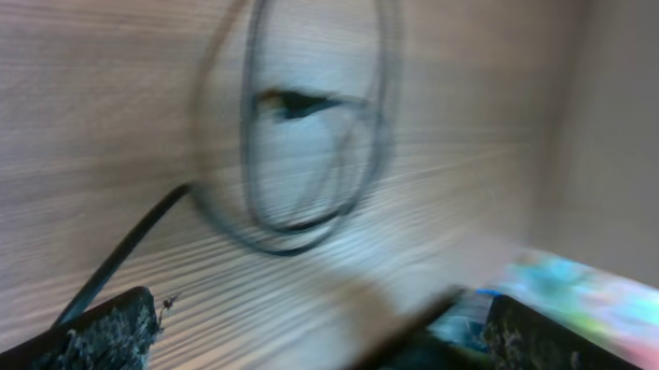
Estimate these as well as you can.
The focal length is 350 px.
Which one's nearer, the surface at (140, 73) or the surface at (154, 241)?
the surface at (140, 73)
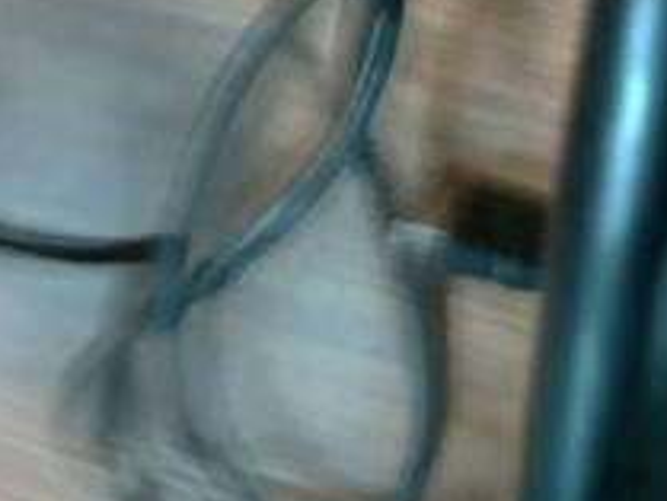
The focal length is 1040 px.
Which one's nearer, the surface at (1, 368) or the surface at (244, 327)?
the surface at (244, 327)
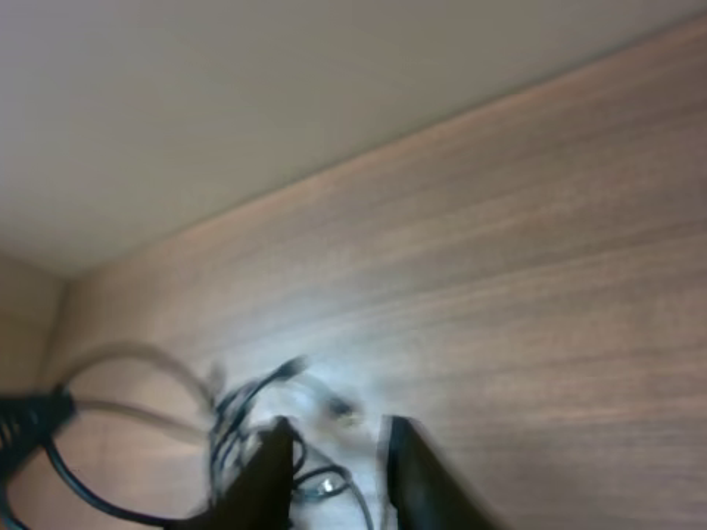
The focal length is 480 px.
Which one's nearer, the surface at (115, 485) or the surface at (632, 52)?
the surface at (632, 52)
